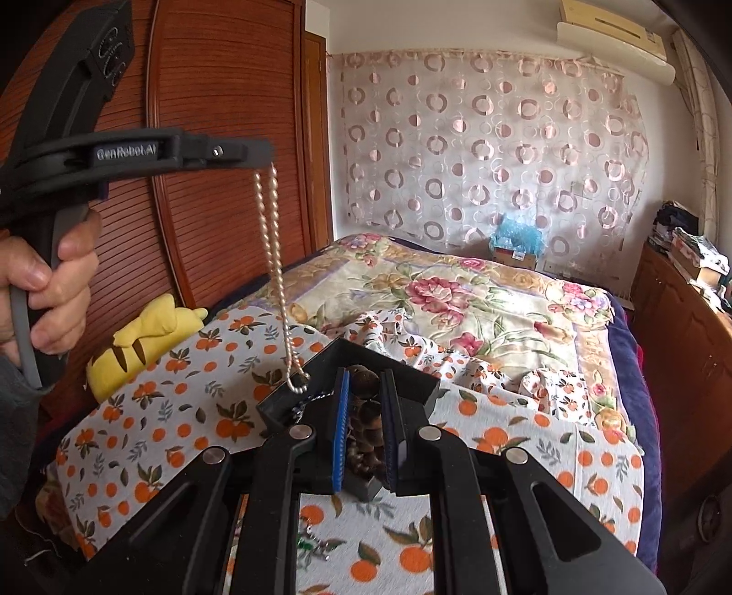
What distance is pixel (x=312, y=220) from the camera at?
I'd say 1355 mm.
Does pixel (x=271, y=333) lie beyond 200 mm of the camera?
yep
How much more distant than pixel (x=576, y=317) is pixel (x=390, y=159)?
993 mm.
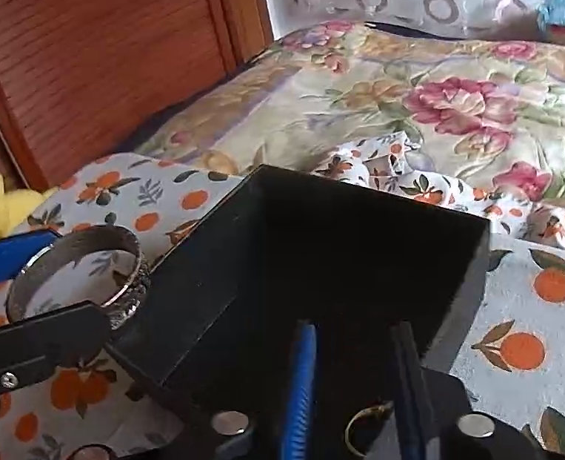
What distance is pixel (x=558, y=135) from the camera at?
I'd say 753 mm.
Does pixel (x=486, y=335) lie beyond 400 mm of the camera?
nope
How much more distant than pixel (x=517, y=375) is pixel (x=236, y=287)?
70 mm.
